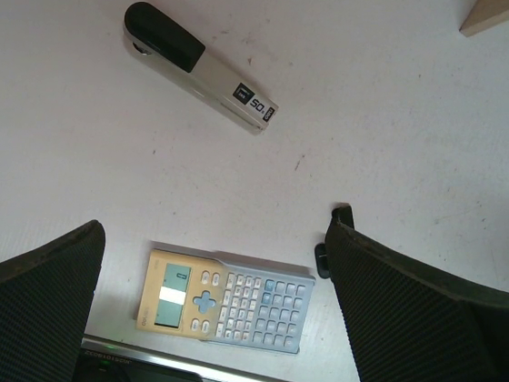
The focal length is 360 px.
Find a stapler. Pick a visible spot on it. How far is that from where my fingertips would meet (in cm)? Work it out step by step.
Where the fingertips would meet: at (214, 229), depth ≈ 14.9 cm
Stapler: at (200, 64), depth ≈ 28.5 cm
Forward = object depth − fingertip depth = 28.5 − 14.9 = 13.6 cm
Right of the fingertips ≈ -1.3 cm
Down from the fingertips ≈ -11.5 cm
Distance = √(forward² + right² + down²) = √(13.6² + (-1.3)² + (-11.5)²) = 17.9 cm
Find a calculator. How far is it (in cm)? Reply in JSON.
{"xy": [227, 300], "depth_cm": 33.5}
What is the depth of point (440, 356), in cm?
7.5
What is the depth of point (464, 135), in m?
0.370
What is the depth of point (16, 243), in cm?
32.4
